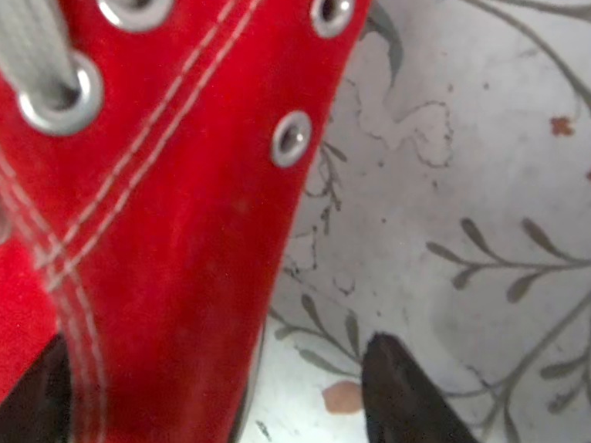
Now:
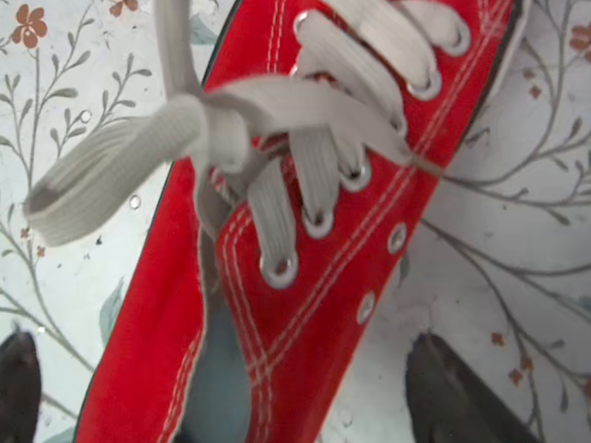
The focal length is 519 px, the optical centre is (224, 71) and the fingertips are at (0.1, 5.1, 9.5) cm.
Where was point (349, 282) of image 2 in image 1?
[231, 99]
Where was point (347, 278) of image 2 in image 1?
[223, 94]
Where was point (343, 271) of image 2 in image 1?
[210, 82]
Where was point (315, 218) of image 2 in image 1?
out of view
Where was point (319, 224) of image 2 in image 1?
[144, 6]
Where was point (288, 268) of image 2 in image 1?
[82, 95]
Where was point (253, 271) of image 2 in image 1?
[7, 113]
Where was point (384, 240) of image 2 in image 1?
[302, 12]
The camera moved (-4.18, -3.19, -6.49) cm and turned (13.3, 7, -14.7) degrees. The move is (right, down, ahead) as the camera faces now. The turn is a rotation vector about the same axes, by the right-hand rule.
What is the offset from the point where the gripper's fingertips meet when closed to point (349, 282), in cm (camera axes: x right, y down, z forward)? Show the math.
Same point in image 1: (231, 99)
Lens distortion: small
Without the rotation = (231, 99) rotated by (-13.3, -7, 14.7) degrees = (143, 216)
Disparity in x = 143 - 349 = -206 px
Pixels from centre = 143 - 224 = -81 px
Depth = (focal length * move right - pixels from centre * move ahead) / disparity = (519 * (-4.18) - (-81) * (-6.49)) / (-206) = (-2169.42 - 525.69) / (-206) = -2695.11 / (-206) = 13.1 cm
Right of the camera ~ 3.2 cm
Down from the camera ~ 5.0 cm
From the fingertips = (right, down, depth) - fingertips = (3.2, 5.0, 13.1) - (0.1, 5.1, 9.5) = (3.1, -0.1, 3.6) cm
Between the fingers? no
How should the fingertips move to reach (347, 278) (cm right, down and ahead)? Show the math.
Same point in image 1: (223, 94)
Lens distortion: small
Without the rotation = (223, 94) rotated by (-13.3, -7, 14.7) degrees = (136, 208)
Disparity in x = 136 - 347 = -211 px
Pixels from centre = 136 - 224 = -88 px
Depth = (focal length * move right - pixels from centre * move ahead) / disparity = (519 * (-4.18) - (-88) * (-6.49)) / (-211) = (-2169.42 - 571.12) / (-211) = -2740.54 / (-211) = 13.0 cm
Right of the camera ~ 3.1 cm
Down from the camera ~ 4.9 cm
From the fingertips = (right, down, depth) - fingertips = (3.1, 4.9, 13.0) - (0.1, 5.1, 9.5) = (3.0, -0.2, 3.5) cm
Between the fingers? no
